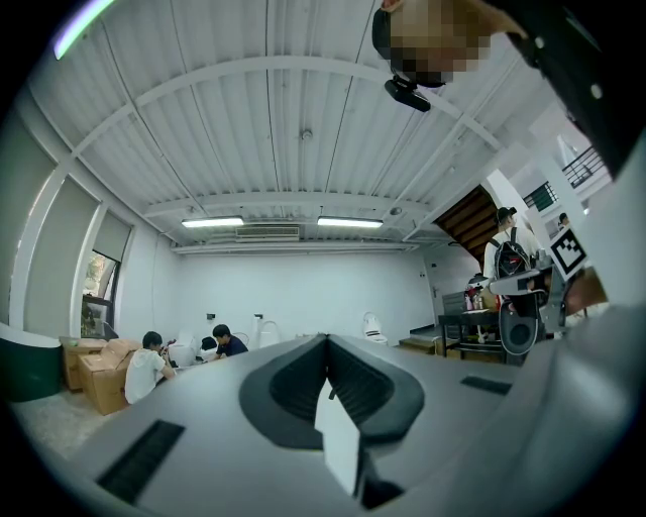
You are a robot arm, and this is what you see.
Checking: how far is the spot at pixel (377, 123) from my camera right now? approx. 4.0 feet
Camera-wise, the spot at pixel (393, 291) or the spot at pixel (277, 314), which is closer? the spot at pixel (277, 314)
Work out how far the spot at pixel (196, 282) is from the spot at pixel (366, 248). approx. 13.3 feet
Distance from camera: which is greater, the spot at pixel (366, 248) or the spot at pixel (388, 169)? the spot at pixel (366, 248)
Need depth of the spot at pixel (196, 282) from the camera. approx. 9.5 feet
Where along the depth axis is the spot at pixel (240, 277), counting from the camera? approx. 10.2 feet
Between the spot at pixel (377, 123) and the spot at pixel (277, 314), what's the distance? approx. 11.4 feet
